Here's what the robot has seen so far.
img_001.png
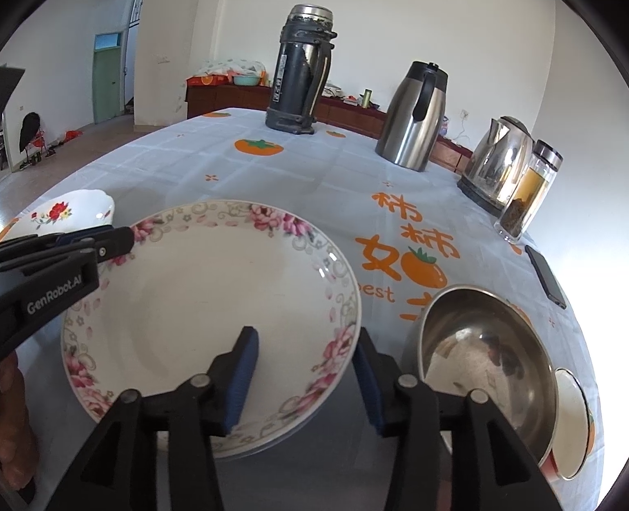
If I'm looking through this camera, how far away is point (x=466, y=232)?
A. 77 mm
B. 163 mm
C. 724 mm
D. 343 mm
D.
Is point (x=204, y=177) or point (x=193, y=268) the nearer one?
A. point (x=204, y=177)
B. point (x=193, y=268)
B.
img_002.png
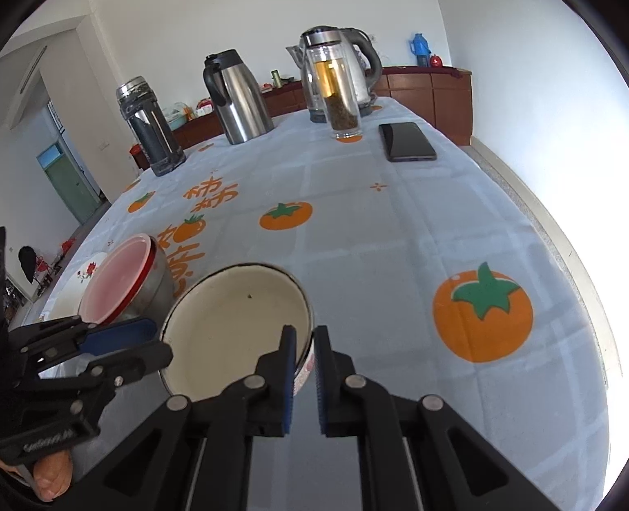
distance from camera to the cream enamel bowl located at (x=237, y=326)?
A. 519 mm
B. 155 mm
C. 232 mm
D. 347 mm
B.
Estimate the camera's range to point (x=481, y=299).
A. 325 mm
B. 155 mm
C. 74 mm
B.
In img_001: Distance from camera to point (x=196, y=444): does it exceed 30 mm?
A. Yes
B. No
A.
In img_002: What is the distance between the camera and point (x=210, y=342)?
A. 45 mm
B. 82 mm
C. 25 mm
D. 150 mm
D.
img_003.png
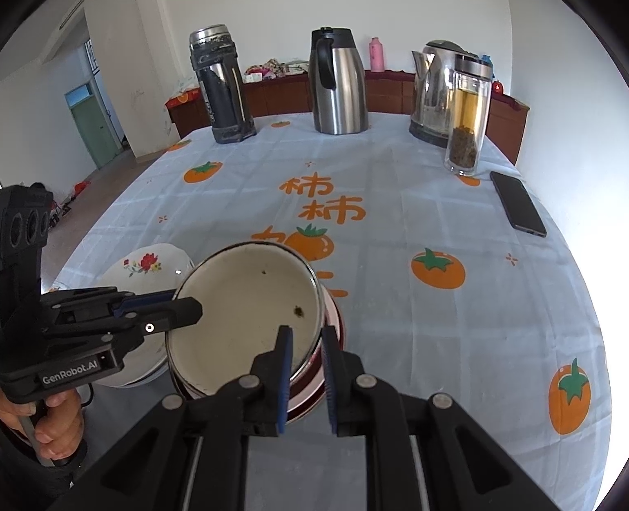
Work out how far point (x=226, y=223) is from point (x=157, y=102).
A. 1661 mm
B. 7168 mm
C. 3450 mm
C.
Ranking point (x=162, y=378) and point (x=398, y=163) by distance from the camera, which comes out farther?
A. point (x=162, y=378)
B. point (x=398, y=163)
B.
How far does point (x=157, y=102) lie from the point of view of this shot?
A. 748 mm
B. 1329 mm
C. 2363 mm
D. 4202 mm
C.
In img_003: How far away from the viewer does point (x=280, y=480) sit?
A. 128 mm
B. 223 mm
A.
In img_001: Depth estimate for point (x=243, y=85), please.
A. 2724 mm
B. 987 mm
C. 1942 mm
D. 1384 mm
C.
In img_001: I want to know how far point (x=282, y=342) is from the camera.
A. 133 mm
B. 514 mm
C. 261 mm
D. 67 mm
A.
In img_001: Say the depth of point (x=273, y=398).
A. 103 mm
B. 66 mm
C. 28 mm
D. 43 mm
A.
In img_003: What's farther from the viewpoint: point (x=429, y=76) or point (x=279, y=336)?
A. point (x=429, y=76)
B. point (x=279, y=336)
A.
